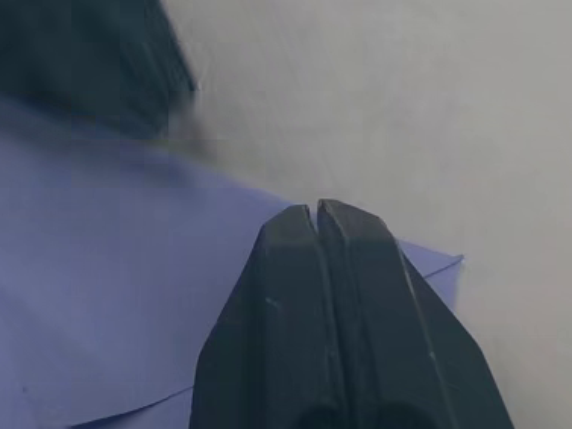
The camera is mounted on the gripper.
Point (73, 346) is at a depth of 8.8 cm.
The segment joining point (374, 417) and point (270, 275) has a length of 1.9 cm.
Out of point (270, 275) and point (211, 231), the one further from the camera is point (211, 231).
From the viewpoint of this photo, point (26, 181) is 9.9 cm away.
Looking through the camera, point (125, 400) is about 8.6 cm away.
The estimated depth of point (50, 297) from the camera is 9.1 cm.
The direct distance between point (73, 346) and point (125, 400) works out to 1.1 cm.
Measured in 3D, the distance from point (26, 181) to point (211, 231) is 3.3 cm.
